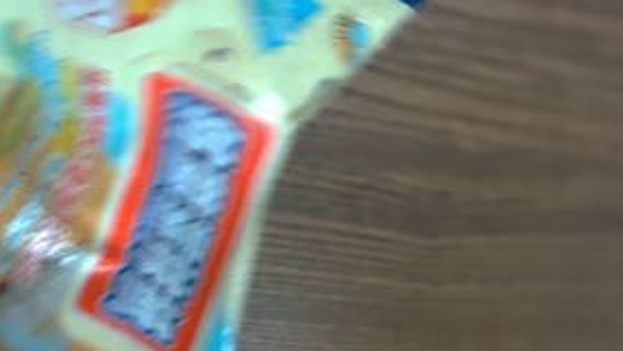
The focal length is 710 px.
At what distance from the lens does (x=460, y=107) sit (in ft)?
0.912

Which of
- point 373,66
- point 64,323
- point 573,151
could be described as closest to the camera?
point 64,323

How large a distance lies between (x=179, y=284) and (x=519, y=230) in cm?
15.2

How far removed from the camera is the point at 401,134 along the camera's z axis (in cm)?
27.4

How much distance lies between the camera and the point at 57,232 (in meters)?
0.204

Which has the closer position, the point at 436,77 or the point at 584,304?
the point at 436,77

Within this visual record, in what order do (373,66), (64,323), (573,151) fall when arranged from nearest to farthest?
1. (64,323)
2. (373,66)
3. (573,151)

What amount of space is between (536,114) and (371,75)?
0.230ft

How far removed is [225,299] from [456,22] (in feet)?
0.436

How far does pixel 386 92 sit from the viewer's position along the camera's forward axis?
0.268 meters

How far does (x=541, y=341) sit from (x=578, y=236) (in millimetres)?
49

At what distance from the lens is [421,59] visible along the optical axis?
0.268m

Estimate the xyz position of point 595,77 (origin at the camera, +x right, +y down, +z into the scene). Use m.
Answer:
(0.108, -0.037, 0.290)

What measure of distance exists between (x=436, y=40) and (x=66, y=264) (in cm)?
15.3

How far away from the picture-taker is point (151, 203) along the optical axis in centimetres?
20.7

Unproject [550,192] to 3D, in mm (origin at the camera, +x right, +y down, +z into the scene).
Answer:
(95, 8, 299)

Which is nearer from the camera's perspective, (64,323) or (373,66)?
(64,323)

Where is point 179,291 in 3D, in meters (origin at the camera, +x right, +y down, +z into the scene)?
(-0.041, 0.035, 0.212)

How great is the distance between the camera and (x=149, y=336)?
0.213m

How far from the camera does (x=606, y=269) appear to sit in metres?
0.317

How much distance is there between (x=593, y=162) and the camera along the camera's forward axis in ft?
0.985

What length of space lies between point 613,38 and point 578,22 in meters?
0.017
